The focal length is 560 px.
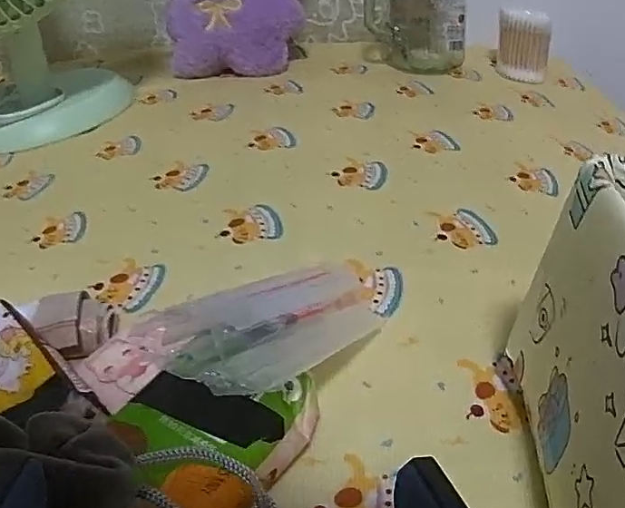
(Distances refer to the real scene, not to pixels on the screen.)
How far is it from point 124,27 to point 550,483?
63.7 centimetres

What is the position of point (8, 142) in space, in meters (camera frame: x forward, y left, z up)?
(0.426, 0.257, 0.103)

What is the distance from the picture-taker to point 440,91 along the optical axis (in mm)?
489

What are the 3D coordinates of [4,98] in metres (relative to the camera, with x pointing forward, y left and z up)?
(0.462, 0.285, 0.158)

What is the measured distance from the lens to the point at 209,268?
0.277 metres

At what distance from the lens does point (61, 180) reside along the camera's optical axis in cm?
37.0

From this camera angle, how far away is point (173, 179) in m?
0.359

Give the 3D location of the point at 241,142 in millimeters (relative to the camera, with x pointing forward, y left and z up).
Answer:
(402, 50, 82)

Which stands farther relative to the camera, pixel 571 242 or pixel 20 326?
pixel 20 326

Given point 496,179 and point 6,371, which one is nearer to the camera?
point 6,371

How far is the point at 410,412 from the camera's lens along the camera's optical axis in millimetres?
203

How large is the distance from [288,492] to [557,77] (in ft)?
1.775

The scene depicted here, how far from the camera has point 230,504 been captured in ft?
0.493

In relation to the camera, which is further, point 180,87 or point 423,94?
point 180,87

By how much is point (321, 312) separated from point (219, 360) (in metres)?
0.048

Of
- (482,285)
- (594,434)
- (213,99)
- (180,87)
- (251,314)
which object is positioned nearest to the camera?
(594,434)

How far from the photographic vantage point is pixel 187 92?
50.7 cm

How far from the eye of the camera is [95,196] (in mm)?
346

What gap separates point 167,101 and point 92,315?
12.70 inches

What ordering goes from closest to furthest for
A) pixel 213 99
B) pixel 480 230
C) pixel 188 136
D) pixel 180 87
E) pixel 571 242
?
pixel 571 242
pixel 480 230
pixel 188 136
pixel 213 99
pixel 180 87

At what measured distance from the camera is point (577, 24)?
0.615 m

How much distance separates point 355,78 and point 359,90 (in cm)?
3.6
